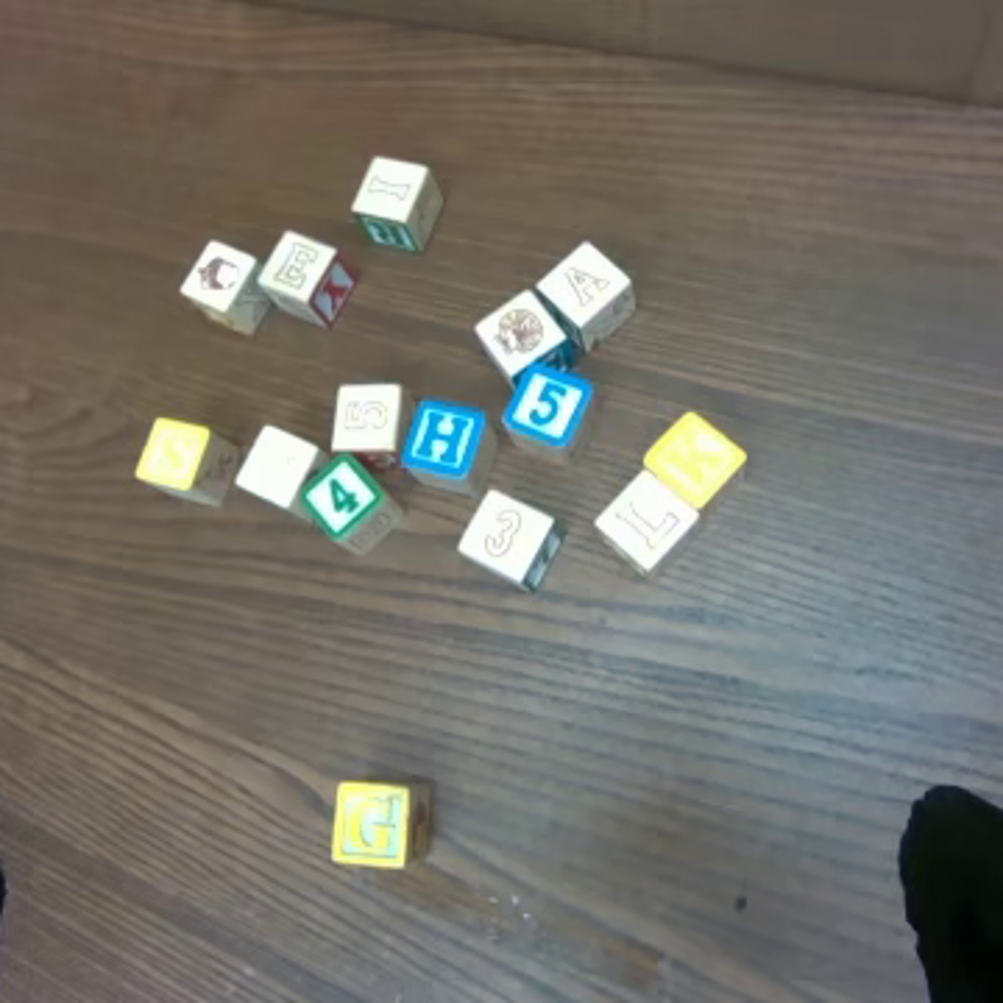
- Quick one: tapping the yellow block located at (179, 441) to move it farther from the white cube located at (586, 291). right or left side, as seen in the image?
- Right
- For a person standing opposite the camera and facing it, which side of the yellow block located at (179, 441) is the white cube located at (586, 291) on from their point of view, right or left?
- Left
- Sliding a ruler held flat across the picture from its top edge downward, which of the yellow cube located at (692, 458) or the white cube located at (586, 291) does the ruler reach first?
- The white cube
